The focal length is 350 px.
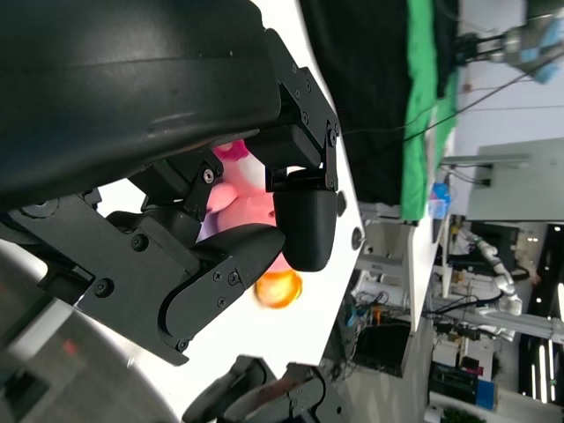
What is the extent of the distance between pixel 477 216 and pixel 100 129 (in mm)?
1616

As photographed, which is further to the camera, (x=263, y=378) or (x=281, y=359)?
(x=281, y=359)

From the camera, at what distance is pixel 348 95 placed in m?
0.949

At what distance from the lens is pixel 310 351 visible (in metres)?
0.695

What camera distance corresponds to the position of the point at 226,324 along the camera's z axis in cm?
45.2

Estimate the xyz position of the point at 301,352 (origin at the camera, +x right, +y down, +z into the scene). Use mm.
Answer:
(28, 266, 658)

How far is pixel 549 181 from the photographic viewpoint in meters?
1.323

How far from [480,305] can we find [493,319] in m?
0.116

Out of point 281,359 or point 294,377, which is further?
point 281,359

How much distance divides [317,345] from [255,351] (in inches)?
9.44

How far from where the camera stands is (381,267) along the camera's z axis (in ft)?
5.045

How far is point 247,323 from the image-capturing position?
493mm

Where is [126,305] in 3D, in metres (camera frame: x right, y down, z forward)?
(-0.040, 0.023, 0.086)

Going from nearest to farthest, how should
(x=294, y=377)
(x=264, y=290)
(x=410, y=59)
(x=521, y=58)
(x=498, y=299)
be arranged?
(x=294, y=377), (x=264, y=290), (x=410, y=59), (x=521, y=58), (x=498, y=299)

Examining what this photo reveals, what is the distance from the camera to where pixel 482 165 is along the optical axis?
1546 millimetres

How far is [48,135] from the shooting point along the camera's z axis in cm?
5.7

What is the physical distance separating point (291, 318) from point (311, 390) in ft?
1.353

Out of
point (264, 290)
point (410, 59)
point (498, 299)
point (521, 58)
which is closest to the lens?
point (264, 290)

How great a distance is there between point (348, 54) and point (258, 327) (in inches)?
27.62

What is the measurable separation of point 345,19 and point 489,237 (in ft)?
7.886

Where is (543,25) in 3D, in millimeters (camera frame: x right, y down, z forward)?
(785, -571, 1060)

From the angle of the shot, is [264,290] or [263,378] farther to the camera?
[264,290]

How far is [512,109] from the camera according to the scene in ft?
6.139
